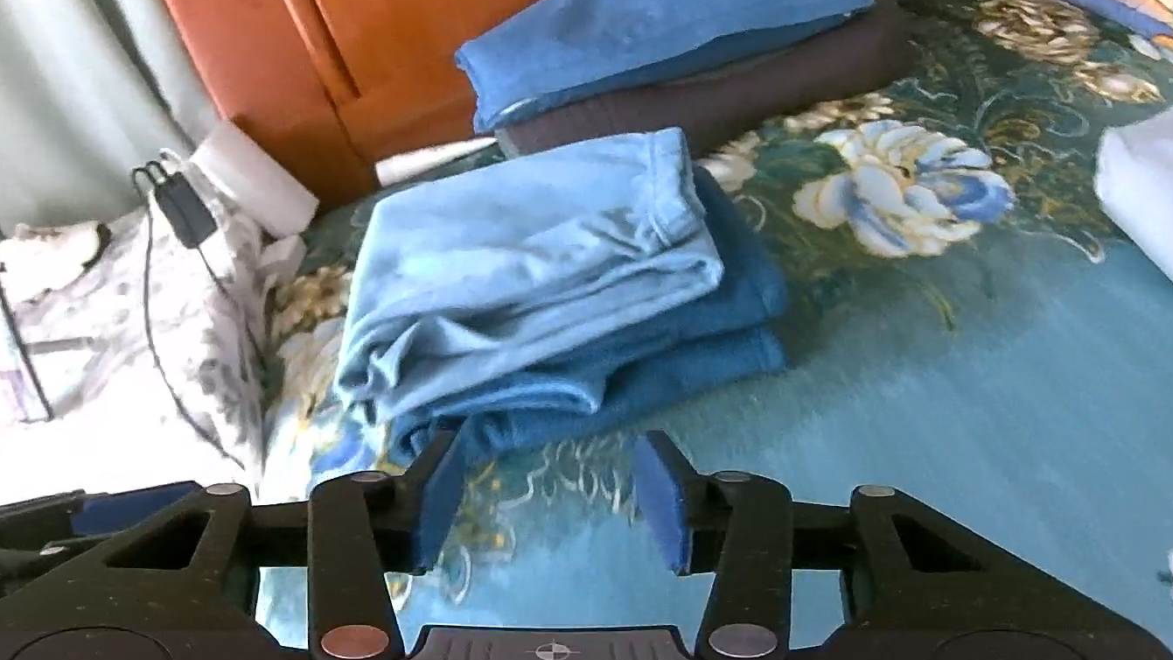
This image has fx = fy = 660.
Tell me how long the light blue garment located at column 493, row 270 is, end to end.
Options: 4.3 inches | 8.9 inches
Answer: 8.9 inches
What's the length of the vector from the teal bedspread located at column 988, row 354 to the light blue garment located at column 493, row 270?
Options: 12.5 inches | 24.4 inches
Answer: 12.5 inches
